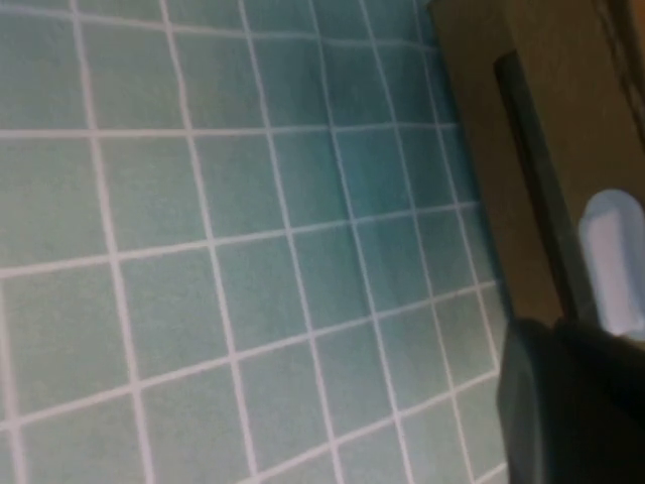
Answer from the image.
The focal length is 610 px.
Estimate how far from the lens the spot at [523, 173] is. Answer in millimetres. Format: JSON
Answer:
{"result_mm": 330}
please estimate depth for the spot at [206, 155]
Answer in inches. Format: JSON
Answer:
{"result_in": 10.9}
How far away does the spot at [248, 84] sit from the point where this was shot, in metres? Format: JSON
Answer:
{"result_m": 0.300}
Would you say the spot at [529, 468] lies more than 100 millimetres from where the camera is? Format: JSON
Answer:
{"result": false}
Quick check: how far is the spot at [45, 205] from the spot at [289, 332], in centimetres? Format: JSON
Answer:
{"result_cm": 11.7}
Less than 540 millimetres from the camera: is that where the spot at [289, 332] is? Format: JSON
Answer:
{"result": true}
